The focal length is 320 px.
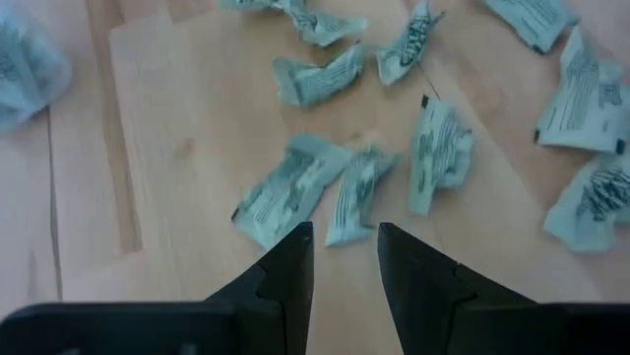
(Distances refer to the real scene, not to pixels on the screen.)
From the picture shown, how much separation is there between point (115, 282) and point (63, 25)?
18.8 centimetres

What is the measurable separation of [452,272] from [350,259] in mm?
70

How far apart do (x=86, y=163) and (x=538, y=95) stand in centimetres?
23.8

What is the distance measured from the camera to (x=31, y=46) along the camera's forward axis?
185 millimetres

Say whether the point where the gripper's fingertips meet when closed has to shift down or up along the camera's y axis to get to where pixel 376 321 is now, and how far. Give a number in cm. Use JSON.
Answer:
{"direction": "down", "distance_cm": 3.7}

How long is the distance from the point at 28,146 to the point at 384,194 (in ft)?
0.672

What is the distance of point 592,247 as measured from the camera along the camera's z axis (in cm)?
12.3

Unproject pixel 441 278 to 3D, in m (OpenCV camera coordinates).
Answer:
(0.026, 0.021, 0.067)

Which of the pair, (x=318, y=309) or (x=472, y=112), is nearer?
(x=318, y=309)

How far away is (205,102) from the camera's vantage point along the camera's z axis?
178 millimetres

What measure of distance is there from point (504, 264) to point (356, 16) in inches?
5.96

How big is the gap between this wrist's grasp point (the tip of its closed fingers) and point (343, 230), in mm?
26

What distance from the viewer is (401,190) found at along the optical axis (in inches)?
5.71

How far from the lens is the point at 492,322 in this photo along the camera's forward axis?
47 mm

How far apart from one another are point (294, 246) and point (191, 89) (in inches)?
5.38

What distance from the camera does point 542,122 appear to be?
0.145 metres

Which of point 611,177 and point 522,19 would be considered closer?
point 611,177

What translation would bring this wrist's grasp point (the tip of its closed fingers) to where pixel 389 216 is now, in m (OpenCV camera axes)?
(0.022, -0.003, 0.032)

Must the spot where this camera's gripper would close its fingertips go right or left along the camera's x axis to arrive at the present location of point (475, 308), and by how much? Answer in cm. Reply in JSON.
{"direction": "right", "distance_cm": 1.7}

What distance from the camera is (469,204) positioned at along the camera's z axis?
0.138m

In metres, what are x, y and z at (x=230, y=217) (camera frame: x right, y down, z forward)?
(-0.041, 0.017, 0.152)

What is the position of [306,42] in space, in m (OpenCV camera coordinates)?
(-0.006, -0.079, 0.183)

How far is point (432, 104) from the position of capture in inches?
6.16

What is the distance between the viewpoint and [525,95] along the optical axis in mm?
153

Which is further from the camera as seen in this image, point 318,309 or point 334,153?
point 334,153
